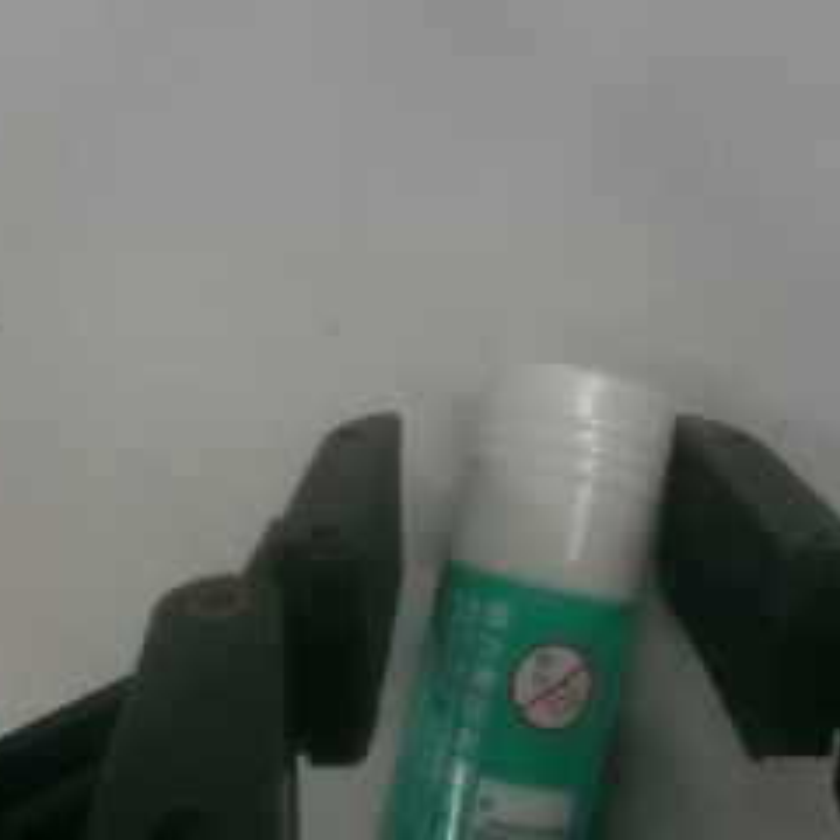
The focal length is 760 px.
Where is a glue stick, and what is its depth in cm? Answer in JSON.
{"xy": [554, 526], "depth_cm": 8.9}
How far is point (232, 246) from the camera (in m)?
0.130
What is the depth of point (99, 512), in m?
0.125
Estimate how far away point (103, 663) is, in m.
0.120
